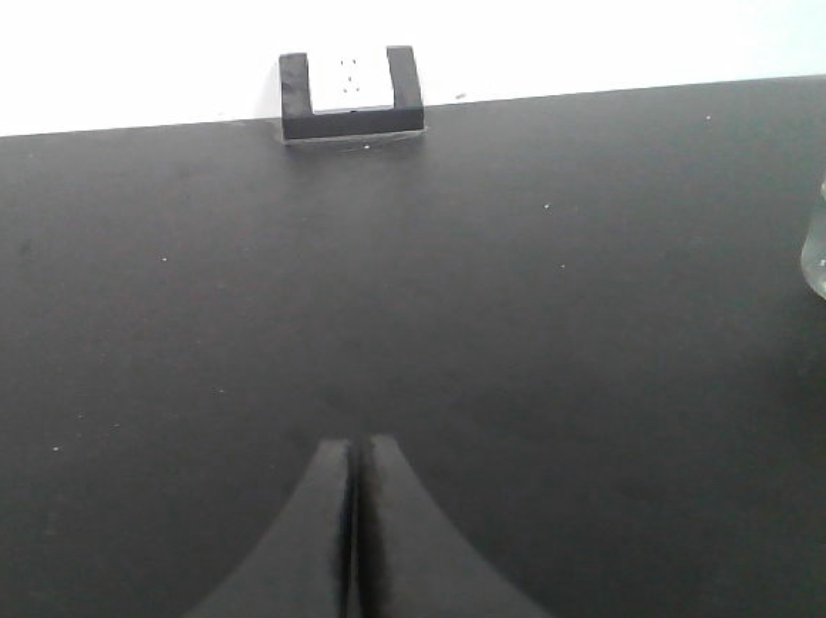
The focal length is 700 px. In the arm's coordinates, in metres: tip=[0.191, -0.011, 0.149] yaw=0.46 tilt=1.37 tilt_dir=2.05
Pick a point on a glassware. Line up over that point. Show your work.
Glassware: pixel (816, 255)
Where the gripper would land: below the image
Offset right in the image ≈ 0.259 m
Offset up in the image ≈ 0.266 m
Image right, in the arm's axes = (cos(yaw), sin(yaw)) = (cos(0.46), sin(0.46)) = (0.896, 0.444)
Image up, in the arm's axes = (-sin(yaw), cos(yaw)) = (-0.444, 0.896)
Move = offset right * image right + offset up * image up = 0.259 * (0.896, 0.444) + 0.266 * (-0.444, 0.896) = (0.114, 0.353) m
Target = tip + move = (0.191, -0.011) + (0.114, 0.353) = (0.305, 0.342) m
Distance to move = sqrt(0.114^2 + 0.353^2) = 0.371 m
Lined up before moving (within 0.02 m)? 0.371 >= 0.02, so no
